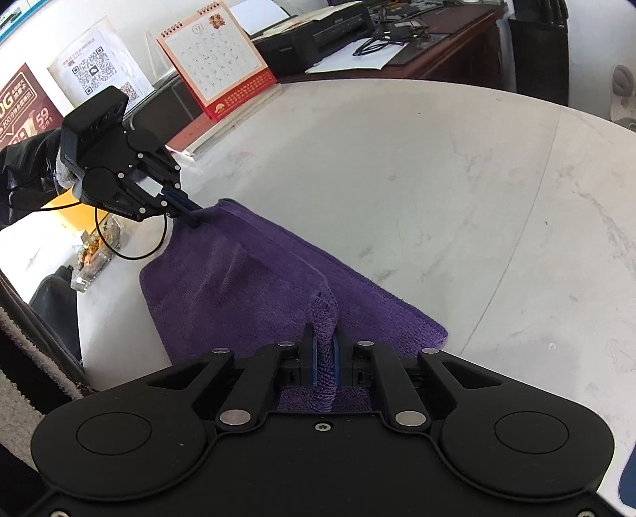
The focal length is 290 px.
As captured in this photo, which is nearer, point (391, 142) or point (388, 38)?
point (391, 142)

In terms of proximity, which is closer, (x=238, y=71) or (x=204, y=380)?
(x=204, y=380)

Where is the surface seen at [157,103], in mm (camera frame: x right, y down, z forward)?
(-415, -391, 590)

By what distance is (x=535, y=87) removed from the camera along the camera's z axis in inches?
41.49

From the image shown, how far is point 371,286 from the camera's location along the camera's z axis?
0.221 metres

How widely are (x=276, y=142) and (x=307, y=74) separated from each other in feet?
1.360

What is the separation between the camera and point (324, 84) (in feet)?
1.831

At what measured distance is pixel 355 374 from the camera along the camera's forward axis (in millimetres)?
99

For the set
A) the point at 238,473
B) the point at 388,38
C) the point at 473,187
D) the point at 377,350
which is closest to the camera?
the point at 238,473

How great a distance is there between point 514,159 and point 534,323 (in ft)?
0.592

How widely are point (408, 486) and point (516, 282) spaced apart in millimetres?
195

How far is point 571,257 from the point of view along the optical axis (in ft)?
0.564

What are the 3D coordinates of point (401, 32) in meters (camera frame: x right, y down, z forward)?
(0.225, -0.648, 0.647)

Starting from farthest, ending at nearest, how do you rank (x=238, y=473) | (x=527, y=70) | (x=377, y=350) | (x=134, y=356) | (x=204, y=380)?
1. (x=527, y=70)
2. (x=134, y=356)
3. (x=377, y=350)
4. (x=204, y=380)
5. (x=238, y=473)

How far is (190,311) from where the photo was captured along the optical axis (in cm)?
25.5

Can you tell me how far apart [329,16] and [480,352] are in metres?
0.951

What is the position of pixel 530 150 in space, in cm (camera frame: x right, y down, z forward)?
(22.3, -11.6, 24.7)

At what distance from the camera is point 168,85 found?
0.589 m

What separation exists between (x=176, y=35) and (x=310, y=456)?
710 millimetres

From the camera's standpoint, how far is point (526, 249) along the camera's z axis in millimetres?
193

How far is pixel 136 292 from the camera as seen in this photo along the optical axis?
364mm

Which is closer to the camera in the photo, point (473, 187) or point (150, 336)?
point (473, 187)

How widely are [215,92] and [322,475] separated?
68.0 cm
